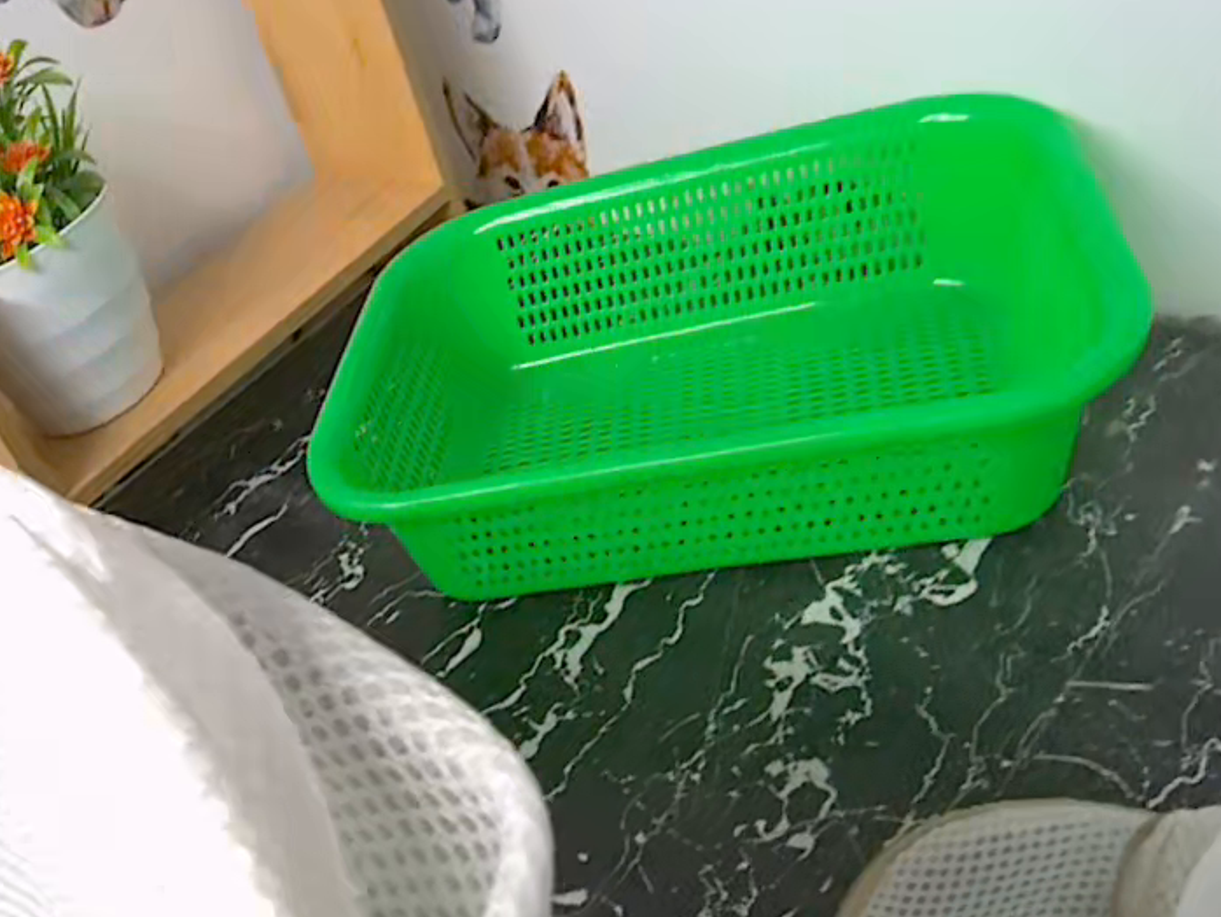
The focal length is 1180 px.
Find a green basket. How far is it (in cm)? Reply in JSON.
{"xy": [781, 345], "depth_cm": 68.8}
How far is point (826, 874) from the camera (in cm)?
43.8
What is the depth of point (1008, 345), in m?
0.609
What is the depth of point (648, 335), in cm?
73.5
